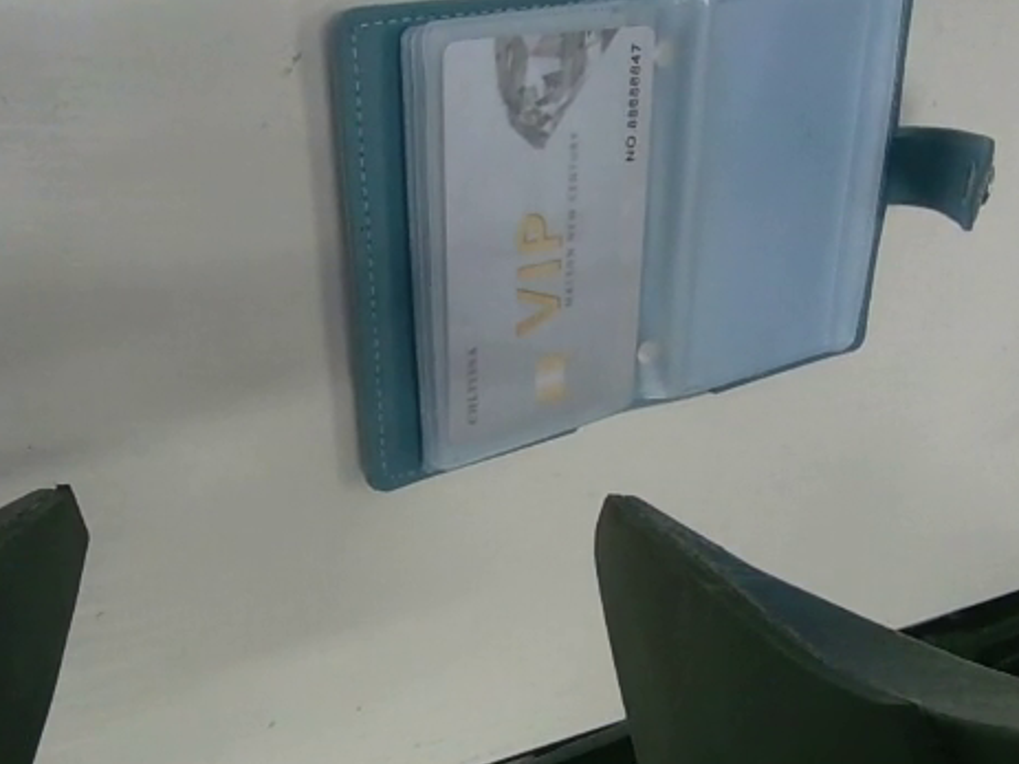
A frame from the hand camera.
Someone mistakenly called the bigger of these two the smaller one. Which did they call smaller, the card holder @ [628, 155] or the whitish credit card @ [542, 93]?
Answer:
the card holder
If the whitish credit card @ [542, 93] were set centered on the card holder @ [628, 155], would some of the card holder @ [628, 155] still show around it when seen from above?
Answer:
yes
